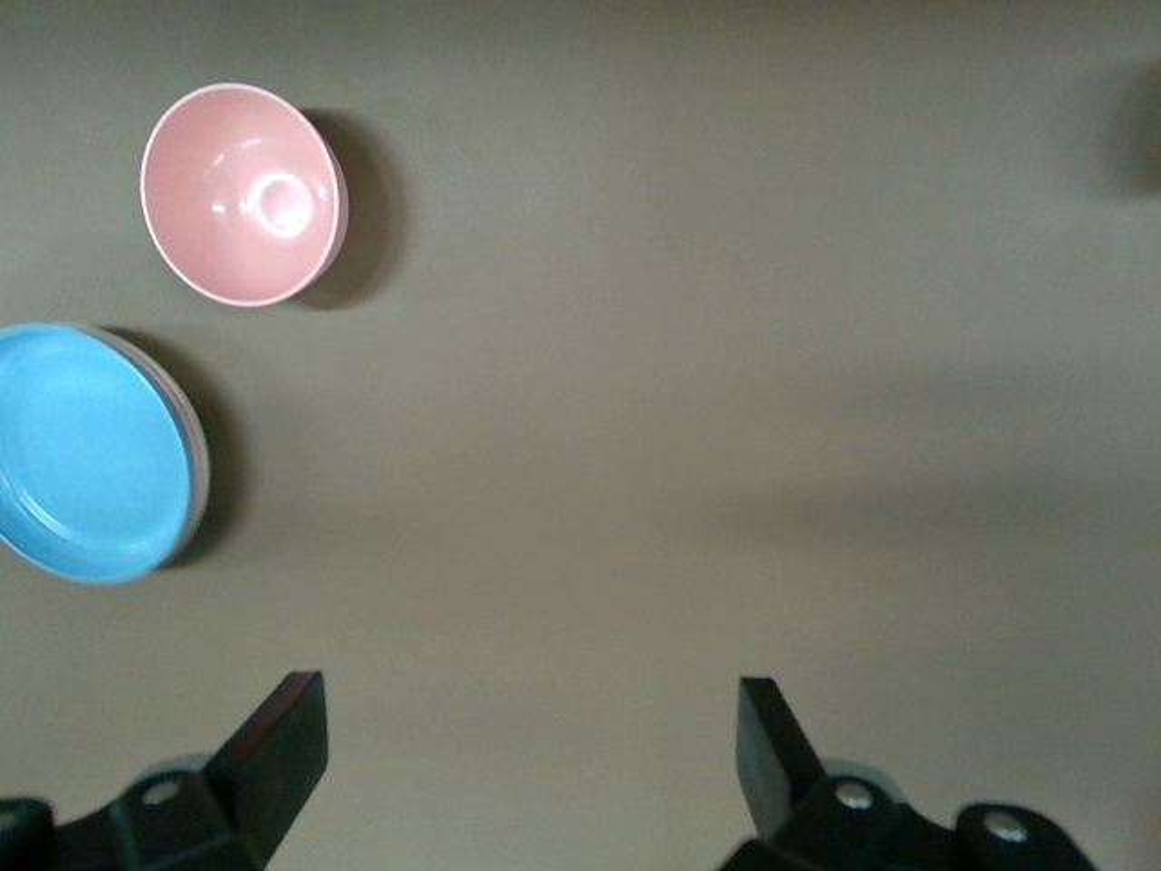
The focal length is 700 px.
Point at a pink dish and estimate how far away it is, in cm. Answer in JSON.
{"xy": [243, 189], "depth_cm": 48.1}
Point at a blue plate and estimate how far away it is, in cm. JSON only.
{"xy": [95, 458], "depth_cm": 54.4}
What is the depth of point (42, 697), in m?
0.618
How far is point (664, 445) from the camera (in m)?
0.498
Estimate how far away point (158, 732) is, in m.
0.610
